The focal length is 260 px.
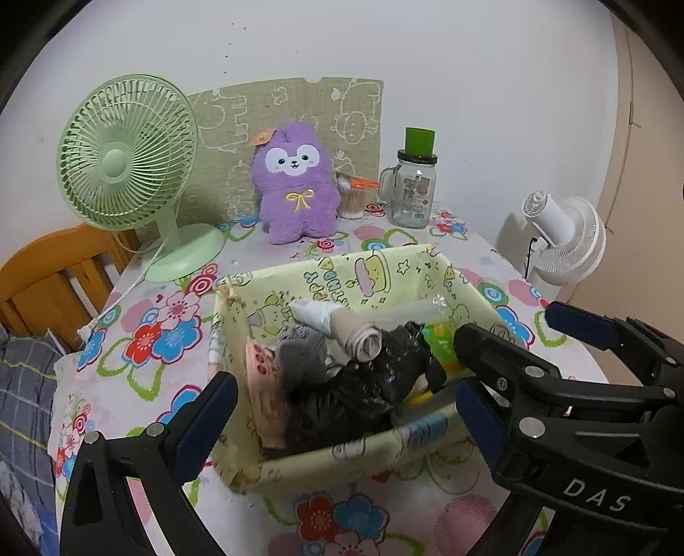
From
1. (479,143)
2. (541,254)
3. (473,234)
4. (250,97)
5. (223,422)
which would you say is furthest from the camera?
(541,254)

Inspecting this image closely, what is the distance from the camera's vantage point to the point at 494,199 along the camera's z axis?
0.64m

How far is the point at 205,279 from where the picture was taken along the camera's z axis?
356mm

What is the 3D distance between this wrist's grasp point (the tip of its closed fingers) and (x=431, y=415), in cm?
5.0

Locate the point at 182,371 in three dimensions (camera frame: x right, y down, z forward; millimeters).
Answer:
(-176, 78, 238)

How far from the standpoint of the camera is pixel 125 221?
249 mm

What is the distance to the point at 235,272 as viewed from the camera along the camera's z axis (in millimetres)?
367

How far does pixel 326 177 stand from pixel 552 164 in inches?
30.84

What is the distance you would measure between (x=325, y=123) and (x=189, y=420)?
523mm

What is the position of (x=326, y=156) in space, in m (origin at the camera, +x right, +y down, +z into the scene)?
(-0.032, -0.252, 0.416)

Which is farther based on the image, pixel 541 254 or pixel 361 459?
pixel 541 254

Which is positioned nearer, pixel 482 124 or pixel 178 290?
pixel 178 290

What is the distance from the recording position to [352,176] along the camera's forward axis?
0.47 meters

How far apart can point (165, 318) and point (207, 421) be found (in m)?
0.29

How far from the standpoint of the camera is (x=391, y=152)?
0.50 metres

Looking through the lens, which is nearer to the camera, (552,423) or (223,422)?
(552,423)

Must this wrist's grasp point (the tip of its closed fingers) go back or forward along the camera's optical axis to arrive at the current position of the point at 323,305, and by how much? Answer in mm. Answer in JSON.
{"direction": "forward", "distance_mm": 53}

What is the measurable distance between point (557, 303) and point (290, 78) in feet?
1.71

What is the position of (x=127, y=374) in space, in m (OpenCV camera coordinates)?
(-0.258, 0.089, 0.222)

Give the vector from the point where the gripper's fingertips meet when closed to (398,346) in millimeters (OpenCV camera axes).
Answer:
(33, -6, 26)

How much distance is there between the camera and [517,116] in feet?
1.53

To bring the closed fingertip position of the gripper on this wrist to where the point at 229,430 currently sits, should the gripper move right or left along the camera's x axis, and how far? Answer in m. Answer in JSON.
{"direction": "left", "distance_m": 0.059}

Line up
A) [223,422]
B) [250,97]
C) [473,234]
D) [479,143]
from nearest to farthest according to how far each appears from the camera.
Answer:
[223,422] → [250,97] → [473,234] → [479,143]

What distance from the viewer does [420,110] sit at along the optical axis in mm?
442

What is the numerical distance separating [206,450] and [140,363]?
25.4cm

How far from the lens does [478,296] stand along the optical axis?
183 mm

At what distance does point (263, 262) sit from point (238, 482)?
0.34m
